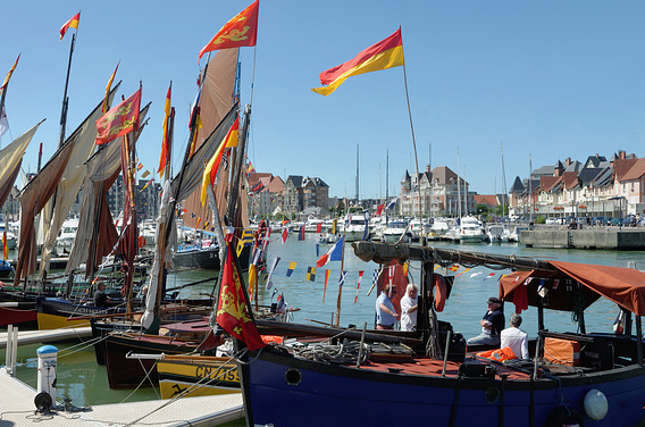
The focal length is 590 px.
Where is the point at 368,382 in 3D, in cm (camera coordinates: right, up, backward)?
(69, -252, -885)

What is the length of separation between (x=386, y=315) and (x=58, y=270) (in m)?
43.6

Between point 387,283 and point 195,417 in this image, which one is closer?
point 195,417

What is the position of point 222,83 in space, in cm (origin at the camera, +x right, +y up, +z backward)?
(-443, 573, -2624)

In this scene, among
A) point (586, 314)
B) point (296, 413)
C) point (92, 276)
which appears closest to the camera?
point (296, 413)

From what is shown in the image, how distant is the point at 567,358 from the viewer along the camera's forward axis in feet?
39.7

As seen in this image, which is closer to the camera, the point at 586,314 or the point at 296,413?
the point at 296,413

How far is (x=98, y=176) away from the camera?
23.2 meters

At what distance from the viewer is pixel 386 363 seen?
10.2m

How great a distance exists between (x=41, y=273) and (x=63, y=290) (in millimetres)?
3272

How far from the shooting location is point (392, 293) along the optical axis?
49.7ft

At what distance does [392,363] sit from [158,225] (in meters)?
7.05

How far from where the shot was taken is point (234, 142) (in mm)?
9652

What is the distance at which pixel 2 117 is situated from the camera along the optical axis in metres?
28.4

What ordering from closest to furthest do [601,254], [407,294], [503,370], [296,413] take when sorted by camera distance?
[296,413] < [503,370] < [407,294] < [601,254]

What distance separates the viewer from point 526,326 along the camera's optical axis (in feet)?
86.9

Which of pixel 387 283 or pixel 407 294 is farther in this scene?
pixel 387 283

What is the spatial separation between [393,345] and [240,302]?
370cm

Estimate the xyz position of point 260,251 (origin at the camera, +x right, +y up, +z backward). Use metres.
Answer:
(-2.23, -1.37, -21.38)

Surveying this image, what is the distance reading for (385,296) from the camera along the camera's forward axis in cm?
1411

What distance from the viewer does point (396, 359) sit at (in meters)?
10.4

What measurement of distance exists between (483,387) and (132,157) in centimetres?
1574

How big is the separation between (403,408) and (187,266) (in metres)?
46.4
